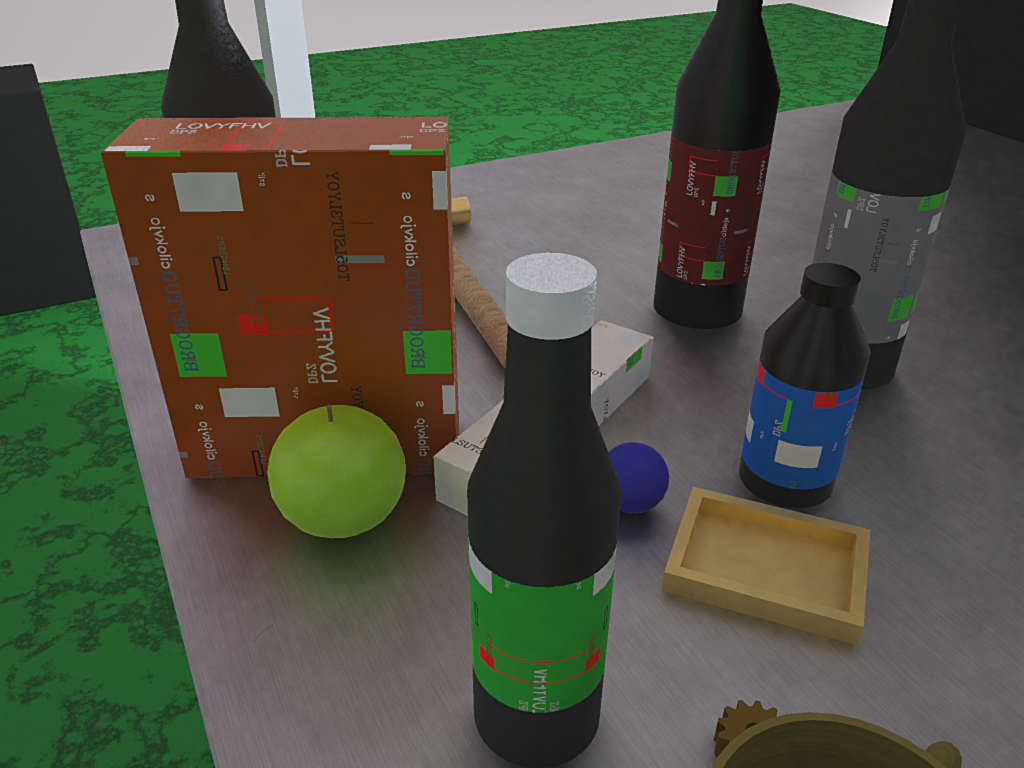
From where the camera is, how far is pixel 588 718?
386 mm

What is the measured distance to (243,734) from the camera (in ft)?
1.324

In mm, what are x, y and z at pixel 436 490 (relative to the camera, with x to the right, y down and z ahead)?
(-46, 65, 534)

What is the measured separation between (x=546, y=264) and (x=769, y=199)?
738 mm

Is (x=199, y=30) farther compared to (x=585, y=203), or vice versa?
(x=585, y=203)

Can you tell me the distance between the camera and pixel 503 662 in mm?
357

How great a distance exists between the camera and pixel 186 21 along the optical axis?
1.866ft

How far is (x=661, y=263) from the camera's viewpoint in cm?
71.9

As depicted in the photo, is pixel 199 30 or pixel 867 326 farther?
pixel 867 326

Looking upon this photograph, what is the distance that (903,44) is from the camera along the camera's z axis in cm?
54.2

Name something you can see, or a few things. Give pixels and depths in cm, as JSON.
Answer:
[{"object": "bottle", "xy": [806, 392], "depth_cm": 49.1}, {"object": "ball", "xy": [639, 476], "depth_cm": 50.5}]

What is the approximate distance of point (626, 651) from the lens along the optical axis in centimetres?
44.4

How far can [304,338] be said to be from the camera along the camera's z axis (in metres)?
0.502

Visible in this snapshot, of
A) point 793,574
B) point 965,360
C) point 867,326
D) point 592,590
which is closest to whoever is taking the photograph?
point 592,590

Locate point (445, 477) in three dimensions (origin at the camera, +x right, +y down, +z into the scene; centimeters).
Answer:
(-4.0, 5.6, 52.3)

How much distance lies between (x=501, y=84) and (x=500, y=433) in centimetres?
416.7

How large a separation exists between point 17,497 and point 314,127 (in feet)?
5.007

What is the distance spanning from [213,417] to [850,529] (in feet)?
1.256
